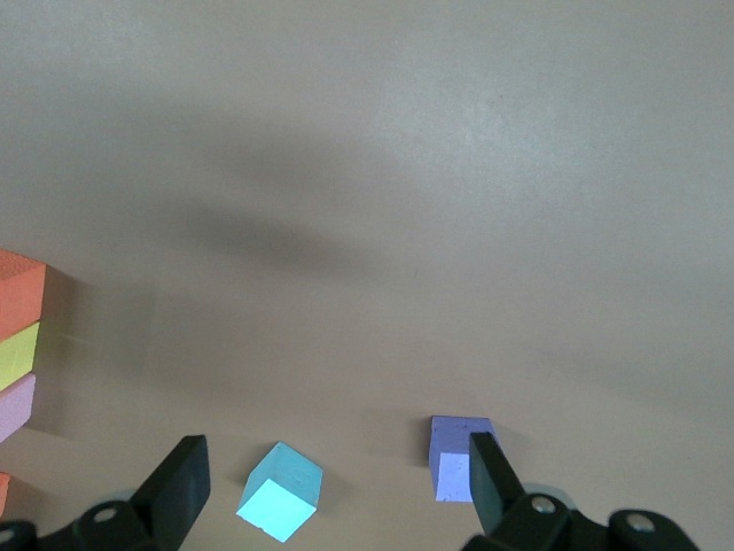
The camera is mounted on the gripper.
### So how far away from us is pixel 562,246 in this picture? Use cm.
Approx. 41.8 cm.

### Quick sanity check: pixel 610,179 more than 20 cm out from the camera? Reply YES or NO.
YES.

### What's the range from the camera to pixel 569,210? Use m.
Approx. 0.408 m.

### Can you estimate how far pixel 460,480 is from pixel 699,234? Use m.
Approx. 0.325 m.

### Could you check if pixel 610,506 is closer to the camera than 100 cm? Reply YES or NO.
YES.

